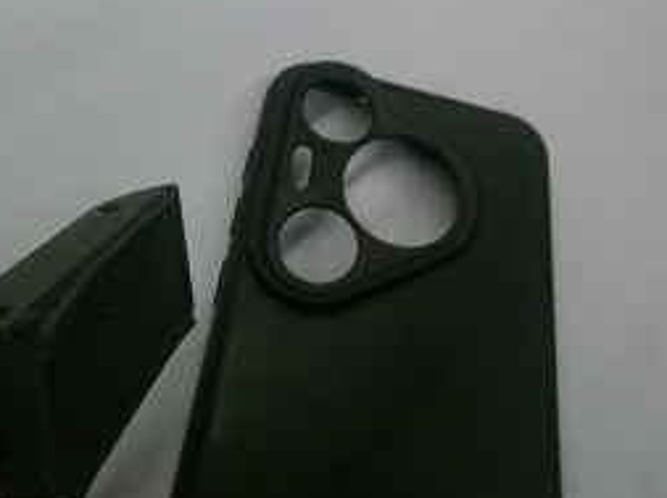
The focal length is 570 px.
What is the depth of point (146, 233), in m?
0.079
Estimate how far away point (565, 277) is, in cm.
15.7
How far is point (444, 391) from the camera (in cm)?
12.5
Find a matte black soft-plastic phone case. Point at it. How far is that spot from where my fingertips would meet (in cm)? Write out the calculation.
Where the fingertips would meet: at (454, 208), depth ≈ 11.2 cm
Matte black soft-plastic phone case: at (378, 401), depth ≈ 11.9 cm
Forward = object depth − fingertip depth = 11.9 − 11.2 = 0.7 cm
Right of the fingertips ≈ -1.5 cm
Down from the fingertips ≈ 4.1 cm
Total distance = √(forward² + right² + down²) = √(0.7² + (-1.5)² + 4.1²) = 4.4 cm
